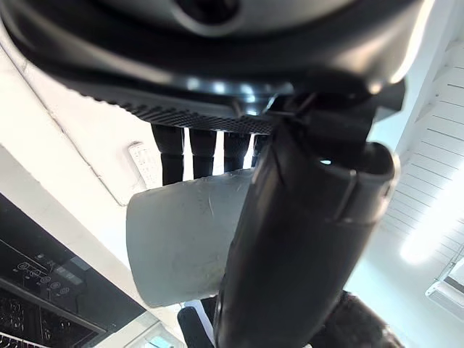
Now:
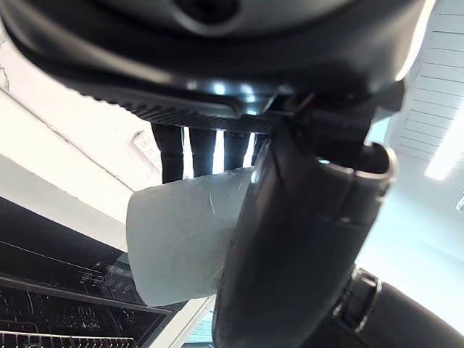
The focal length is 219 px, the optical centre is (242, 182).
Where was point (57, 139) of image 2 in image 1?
[54, 127]
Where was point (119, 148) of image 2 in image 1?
[111, 151]
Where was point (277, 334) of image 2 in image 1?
on the gripper
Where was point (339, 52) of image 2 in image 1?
on the gripper
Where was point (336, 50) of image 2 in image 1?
on the gripper
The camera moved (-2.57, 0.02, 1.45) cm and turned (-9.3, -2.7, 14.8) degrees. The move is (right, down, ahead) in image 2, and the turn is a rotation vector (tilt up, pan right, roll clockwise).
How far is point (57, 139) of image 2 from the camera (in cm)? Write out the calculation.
Same point in image 1: (54, 127)
Lens distortion: small
Corrected for the turn = (54, 127) rotated by (9.3, 2.7, -14.8) degrees = (53, 141)
Parallax in x = 53 - 57 = -4 px, too small to triangulate
Depth ≈ 67.1 cm
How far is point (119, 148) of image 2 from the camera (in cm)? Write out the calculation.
Same point in image 1: (111, 151)
Lens distortion: small
Corrected for the turn = (111, 151) rotated by (9.3, 2.7, -14.8) degrees = (114, 149)
Parallax in x = 114 - 119 = -5 px, too small to triangulate
Depth ≈ 80.7 cm
